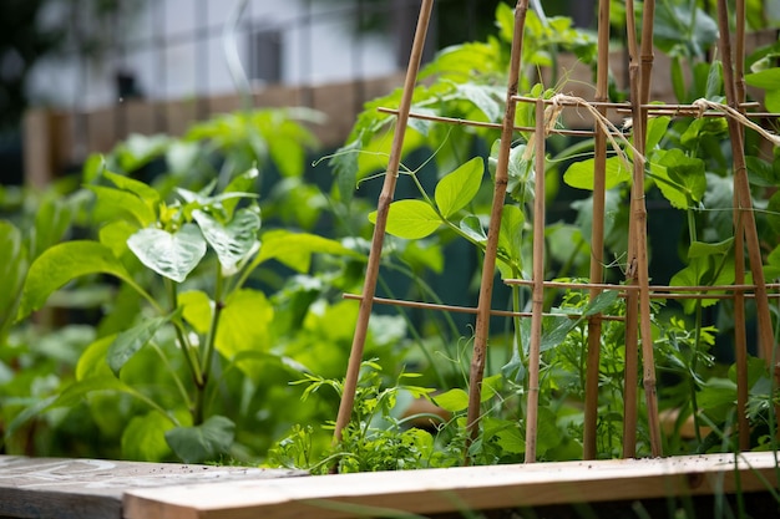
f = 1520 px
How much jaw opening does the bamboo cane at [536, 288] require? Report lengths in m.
0.01 meters
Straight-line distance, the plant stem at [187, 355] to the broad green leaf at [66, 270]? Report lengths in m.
0.21 meters
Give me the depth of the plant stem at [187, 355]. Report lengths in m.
2.06 meters
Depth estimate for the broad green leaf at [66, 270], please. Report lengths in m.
1.97 meters
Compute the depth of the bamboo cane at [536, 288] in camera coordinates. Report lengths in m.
1.59 meters
